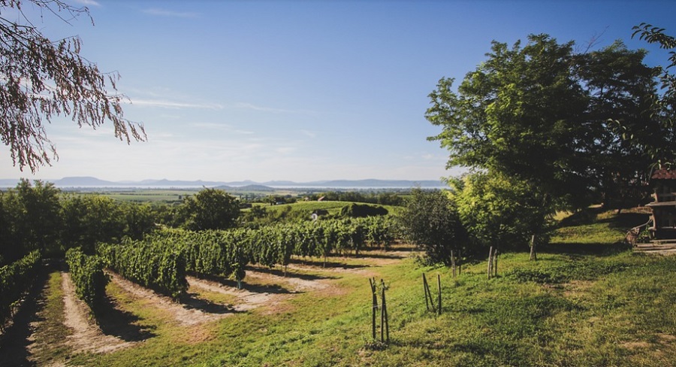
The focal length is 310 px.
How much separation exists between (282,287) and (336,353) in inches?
538

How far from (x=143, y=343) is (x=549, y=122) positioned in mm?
24035

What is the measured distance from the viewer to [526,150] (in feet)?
60.3

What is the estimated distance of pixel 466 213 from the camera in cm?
1867

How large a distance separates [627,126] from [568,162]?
15565mm

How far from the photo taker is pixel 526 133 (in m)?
17.2

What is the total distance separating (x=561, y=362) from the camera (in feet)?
22.8

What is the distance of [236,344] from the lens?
12078 millimetres

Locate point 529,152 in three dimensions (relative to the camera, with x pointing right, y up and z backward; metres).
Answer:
(11.51, 1.88, -18.50)

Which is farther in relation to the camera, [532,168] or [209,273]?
[209,273]

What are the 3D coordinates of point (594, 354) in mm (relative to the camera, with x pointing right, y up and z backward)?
(5883, -3919, -7047)

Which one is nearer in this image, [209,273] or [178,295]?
[178,295]

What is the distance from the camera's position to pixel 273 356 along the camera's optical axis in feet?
32.6

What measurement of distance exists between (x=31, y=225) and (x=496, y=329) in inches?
2287

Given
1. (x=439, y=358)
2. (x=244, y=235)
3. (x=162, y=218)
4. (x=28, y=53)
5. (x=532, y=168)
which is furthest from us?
(x=162, y=218)

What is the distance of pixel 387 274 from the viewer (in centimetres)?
2308

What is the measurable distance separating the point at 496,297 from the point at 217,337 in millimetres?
11334

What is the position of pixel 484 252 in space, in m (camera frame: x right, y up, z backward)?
(10.54, -4.93, -22.05)

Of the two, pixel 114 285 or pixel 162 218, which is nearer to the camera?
pixel 114 285

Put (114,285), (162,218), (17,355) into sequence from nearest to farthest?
(17,355) → (114,285) → (162,218)

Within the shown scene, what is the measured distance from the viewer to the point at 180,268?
19391mm

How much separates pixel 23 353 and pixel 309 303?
1231 centimetres

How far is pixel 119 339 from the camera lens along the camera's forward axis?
1377 centimetres
